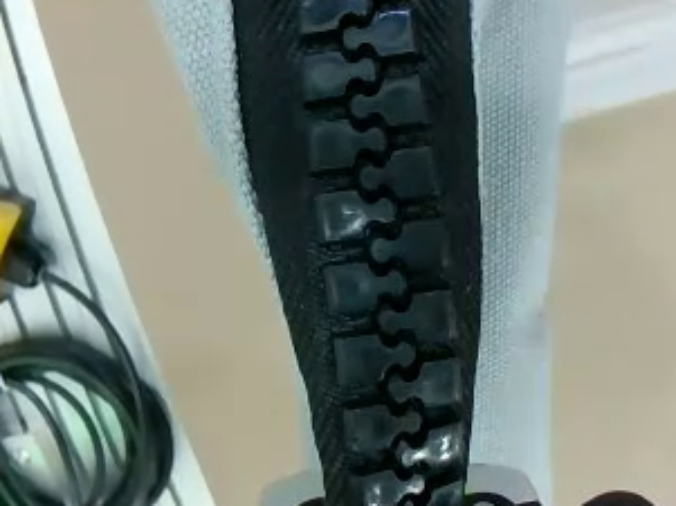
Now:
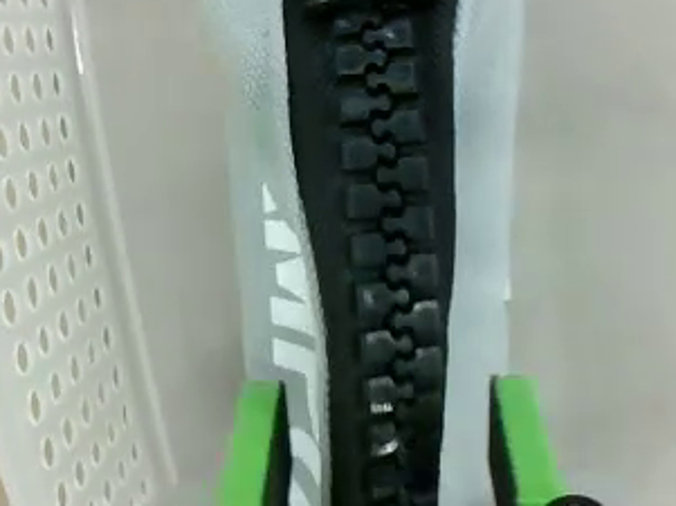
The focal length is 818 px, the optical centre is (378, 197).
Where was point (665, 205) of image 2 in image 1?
out of view
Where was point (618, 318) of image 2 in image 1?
out of view
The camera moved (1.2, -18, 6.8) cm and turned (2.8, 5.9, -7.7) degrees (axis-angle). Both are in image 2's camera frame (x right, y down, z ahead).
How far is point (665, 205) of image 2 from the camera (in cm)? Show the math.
In image 1: out of view, so can't triangulate
Estimated depth ≈ 23.0 cm
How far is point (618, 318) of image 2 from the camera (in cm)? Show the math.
In image 1: out of view, so can't triangulate
Estimated depth ≈ 23.6 cm
